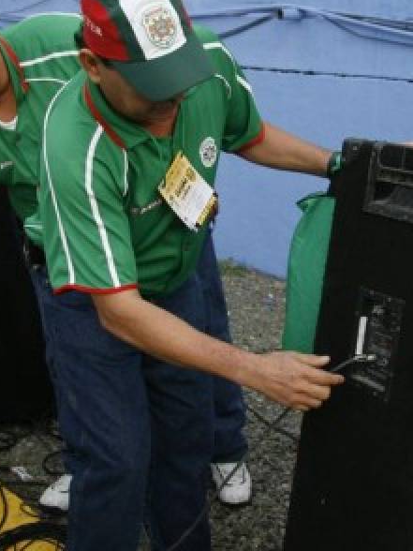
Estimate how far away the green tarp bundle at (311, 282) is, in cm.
249.4
